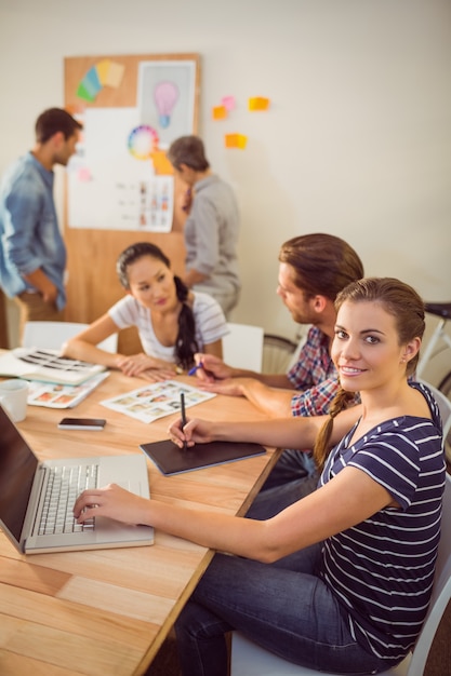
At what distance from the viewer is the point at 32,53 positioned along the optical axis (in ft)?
11.6

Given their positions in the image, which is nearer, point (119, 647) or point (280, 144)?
point (119, 647)

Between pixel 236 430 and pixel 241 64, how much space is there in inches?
99.4

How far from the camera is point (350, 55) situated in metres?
2.91

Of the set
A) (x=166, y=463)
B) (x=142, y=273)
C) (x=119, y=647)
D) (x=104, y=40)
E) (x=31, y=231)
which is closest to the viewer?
(x=119, y=647)

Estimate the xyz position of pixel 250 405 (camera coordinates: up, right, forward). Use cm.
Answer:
(-21, 8, 165)

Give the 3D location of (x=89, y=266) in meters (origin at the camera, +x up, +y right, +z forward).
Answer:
(0.48, -0.91, 3.57)

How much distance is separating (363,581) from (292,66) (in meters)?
2.83

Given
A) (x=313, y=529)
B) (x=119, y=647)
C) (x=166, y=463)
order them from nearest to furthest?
(x=119, y=647) → (x=313, y=529) → (x=166, y=463)

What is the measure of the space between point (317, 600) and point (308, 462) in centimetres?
68

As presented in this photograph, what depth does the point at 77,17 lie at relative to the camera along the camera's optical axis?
11.1 feet

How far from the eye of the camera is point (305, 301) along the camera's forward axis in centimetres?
158

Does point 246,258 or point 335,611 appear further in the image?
point 246,258

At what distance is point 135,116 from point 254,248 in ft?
3.64

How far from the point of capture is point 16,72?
3602 millimetres

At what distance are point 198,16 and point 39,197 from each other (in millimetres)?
1462

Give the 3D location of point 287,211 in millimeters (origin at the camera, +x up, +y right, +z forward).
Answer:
(765, 371, 3213)

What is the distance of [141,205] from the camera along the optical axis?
11.2 ft

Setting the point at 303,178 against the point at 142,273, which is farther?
the point at 303,178

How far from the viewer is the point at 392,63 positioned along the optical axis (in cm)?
285

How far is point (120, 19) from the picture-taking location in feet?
10.8

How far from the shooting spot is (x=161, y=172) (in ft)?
11.0

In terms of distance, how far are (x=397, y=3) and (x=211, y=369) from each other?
2.30 meters
